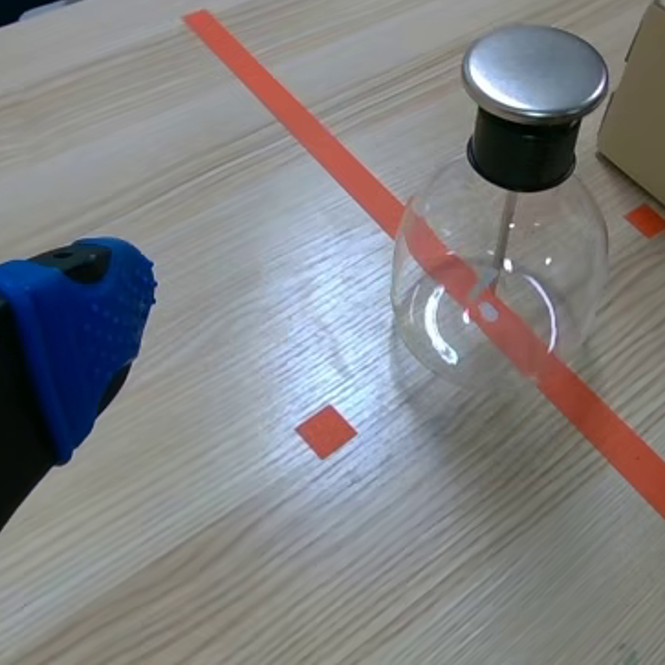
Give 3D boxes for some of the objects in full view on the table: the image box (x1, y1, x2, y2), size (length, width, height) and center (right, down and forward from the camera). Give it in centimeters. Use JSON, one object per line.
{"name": "clear glass bottle", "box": [392, 26, 608, 390], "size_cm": [7.8, 6.1, 15.2], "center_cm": [6.7, -3.6, 28.4]}

